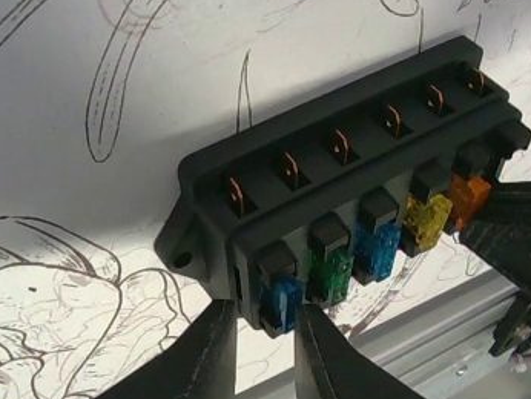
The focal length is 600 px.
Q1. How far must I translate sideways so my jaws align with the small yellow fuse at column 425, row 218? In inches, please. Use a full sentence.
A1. Taken left-right from the claw, the small yellow fuse at column 425, row 218 is located 2 inches right.

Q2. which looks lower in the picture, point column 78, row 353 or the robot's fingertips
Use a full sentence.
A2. Point column 78, row 353 is lower in the picture.

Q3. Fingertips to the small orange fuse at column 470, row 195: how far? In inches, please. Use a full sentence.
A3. The gap between the jaw tips and the small orange fuse at column 470, row 195 is about 3 inches.

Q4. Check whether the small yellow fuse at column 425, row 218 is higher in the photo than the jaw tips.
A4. Yes.

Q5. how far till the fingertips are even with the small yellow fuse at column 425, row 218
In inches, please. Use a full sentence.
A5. To be level with the small yellow fuse at column 425, row 218, the gripper must still advance 1 inch.

